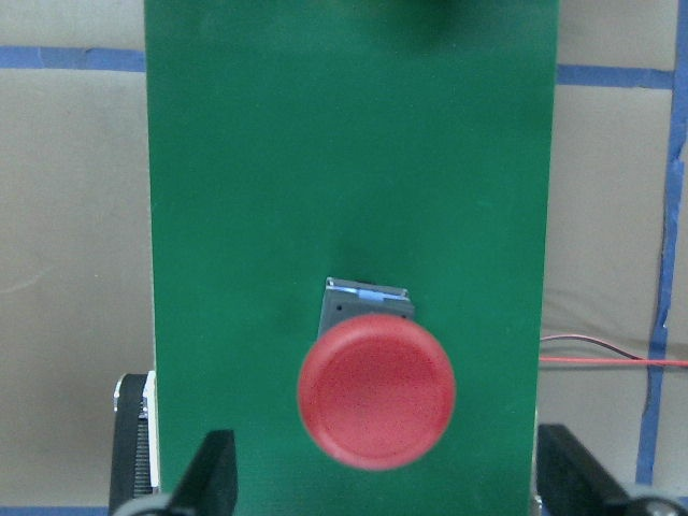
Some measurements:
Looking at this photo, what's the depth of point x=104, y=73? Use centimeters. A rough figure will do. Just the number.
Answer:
24
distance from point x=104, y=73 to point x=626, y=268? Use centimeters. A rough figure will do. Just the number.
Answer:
29
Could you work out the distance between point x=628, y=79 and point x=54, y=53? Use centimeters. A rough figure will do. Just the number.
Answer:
29
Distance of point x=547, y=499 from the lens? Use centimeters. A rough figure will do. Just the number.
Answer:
14
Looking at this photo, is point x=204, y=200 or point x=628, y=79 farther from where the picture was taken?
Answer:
point x=628, y=79
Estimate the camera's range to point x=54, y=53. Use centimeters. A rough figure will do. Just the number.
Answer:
24
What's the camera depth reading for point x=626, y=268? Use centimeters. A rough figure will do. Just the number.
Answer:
27
